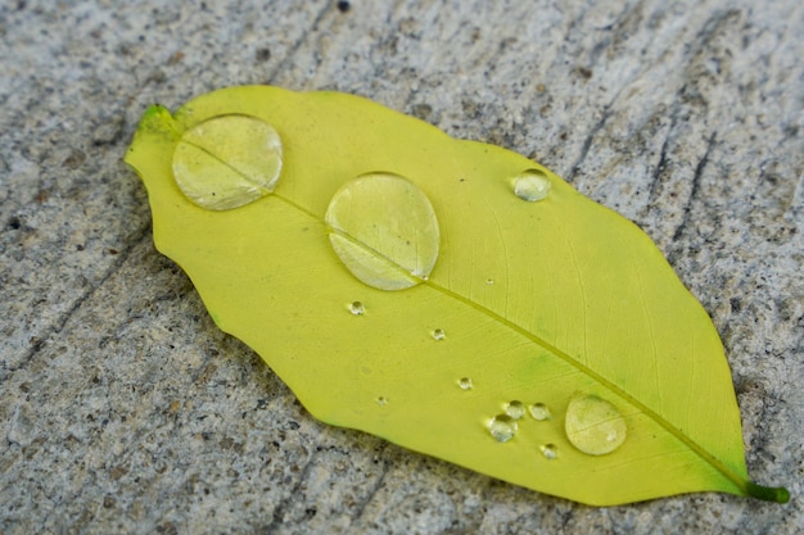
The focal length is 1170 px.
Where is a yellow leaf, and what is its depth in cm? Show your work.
Position in the image: (445, 297)
Endpoints: (136, 132), (784, 492)
Apparent size = sqrt((784 - 136)^2 + (492 - 132)^2) = 741 px
Physical size ≈ 6.5 cm
Distance from the camera = focal length * physical size / apparent size = 1170 * 6.5 / 741 = 10.3 cm
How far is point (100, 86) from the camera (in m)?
0.126
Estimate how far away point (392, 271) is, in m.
0.103
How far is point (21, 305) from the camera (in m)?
0.110
